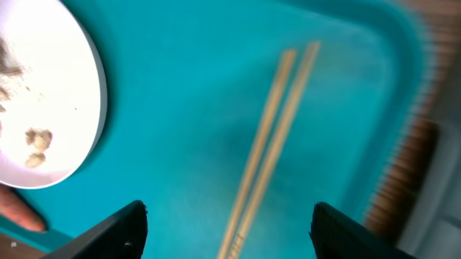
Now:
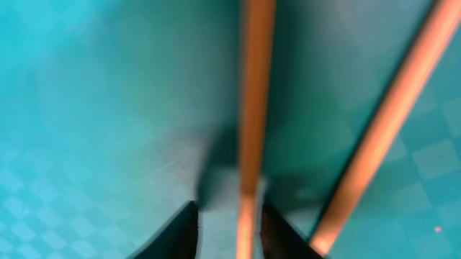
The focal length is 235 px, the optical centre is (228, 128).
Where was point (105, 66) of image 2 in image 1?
[180, 105]
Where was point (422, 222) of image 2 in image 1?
[317, 191]
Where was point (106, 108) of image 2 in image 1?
[175, 123]
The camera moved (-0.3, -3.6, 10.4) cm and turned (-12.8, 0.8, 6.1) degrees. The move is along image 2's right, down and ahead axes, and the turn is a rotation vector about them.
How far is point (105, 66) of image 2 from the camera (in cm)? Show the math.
Match in image 1: (180, 105)
Lens distortion: small
With the camera's turn undone = (180, 105) rotated by (12.8, -0.8, -6.1) degrees = (169, 56)
Shift in x = 169 − 105 = 64 px
Pixels from centre = 169 − 228 = -59 px
Depth = (focal length × move right − pixels from centre × move ahead) ÷ shift = (235 × (-0.3) − (-59) × 10.4) ÷ 64 = (-70.5 − (-613.6)) ÷ 64 = 543.1 ÷ 64 = 8.5 cm
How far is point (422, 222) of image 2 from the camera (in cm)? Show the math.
Match in image 1: (317, 191)
Lens distortion: small
With the camera's turn undone = (317, 191) rotated by (12.8, -0.8, -6.1) degrees = (314, 128)
Shift in x = 314 − 422 = -108 px
Pixels from centre = 314 − 228 = 86 px
Depth = (focal length × move right − pixels from centre × move ahead) ÷ shift = (235 × (-0.3) − 86 × 10.4) ÷ (-108) = (-70.5 − 894.4) ÷ (-108) = -964.9 ÷ (-108) = 8.9 cm
